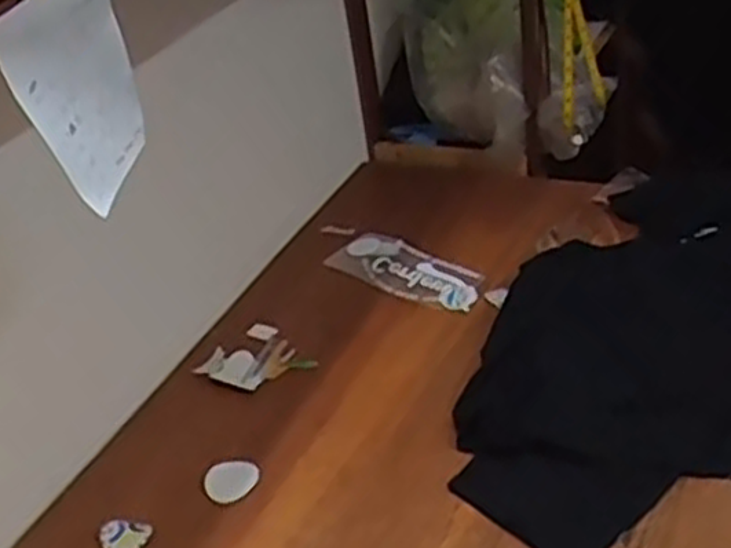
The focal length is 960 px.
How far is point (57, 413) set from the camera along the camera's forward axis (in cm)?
116.2

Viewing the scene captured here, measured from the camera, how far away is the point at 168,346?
4.268 feet

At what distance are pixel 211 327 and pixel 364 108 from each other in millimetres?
589

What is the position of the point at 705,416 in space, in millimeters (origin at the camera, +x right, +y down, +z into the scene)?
(393, 165, 1097)

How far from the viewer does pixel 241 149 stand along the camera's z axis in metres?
1.895

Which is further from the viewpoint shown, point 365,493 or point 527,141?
point 527,141

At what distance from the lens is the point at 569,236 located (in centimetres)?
148.1

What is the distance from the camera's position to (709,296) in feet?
4.155

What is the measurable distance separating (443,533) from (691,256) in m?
0.575

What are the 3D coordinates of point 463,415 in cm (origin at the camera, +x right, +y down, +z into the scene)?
(11.7, 16.8, 114.7)

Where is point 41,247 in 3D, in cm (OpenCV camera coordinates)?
(-37.7, -3.1, 114.5)

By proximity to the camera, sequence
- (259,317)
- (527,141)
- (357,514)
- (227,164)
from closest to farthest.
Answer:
(357,514) < (259,317) < (527,141) < (227,164)

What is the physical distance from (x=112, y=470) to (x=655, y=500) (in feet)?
2.087

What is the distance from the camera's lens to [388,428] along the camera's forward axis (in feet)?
3.830

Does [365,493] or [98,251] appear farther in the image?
[98,251]

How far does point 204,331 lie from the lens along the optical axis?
1378mm

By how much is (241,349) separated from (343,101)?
63.3 centimetres

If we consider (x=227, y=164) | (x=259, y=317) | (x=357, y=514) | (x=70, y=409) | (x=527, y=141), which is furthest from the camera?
(x=227, y=164)

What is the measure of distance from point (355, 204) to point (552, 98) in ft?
1.219

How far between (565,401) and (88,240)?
612 millimetres

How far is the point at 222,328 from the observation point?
1.387 metres

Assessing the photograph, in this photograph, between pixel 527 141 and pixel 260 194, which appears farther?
pixel 260 194

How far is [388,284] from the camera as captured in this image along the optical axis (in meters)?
1.446
